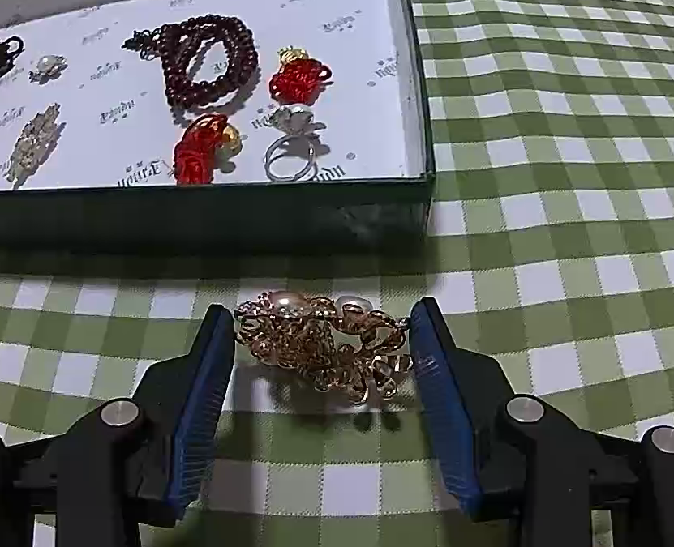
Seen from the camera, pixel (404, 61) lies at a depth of 184 mm.
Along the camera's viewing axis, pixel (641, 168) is 167 mm out.
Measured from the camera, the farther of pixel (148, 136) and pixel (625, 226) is pixel (148, 136).
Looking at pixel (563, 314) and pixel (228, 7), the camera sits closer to pixel (563, 314).
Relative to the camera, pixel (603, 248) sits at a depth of 150 mm.
